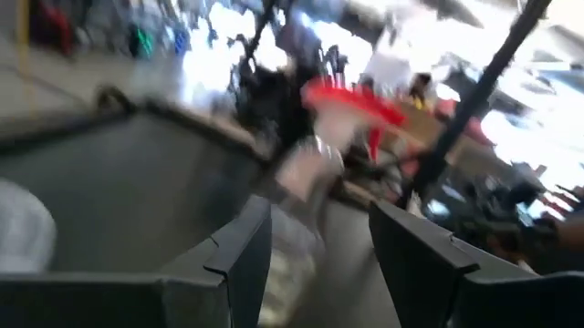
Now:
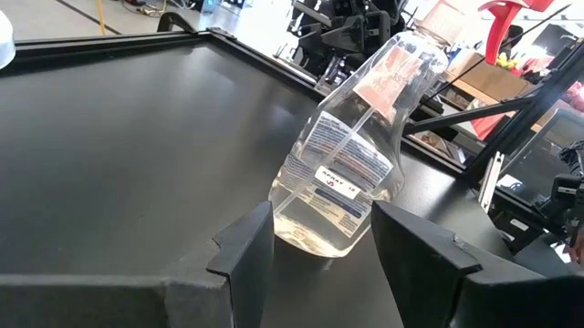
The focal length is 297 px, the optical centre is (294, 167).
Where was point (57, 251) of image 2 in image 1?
out of view
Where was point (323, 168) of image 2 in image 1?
hidden
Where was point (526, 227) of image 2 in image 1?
hidden
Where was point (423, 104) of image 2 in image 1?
[355, 153]
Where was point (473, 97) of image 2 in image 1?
[399, 138]
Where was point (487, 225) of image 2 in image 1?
hidden
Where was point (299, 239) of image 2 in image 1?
hidden
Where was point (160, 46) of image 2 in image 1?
[97, 123]
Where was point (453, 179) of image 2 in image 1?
hidden
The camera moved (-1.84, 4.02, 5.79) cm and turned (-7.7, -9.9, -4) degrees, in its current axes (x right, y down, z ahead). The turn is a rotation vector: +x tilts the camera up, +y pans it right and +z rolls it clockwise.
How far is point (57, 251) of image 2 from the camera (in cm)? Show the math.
In image 1: out of view, so can't triangulate
Depth by eye ≈ 19.1 cm
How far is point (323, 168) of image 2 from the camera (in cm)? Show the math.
In image 1: hidden, so can't triangulate
Depth by eye ≈ 25.0 cm
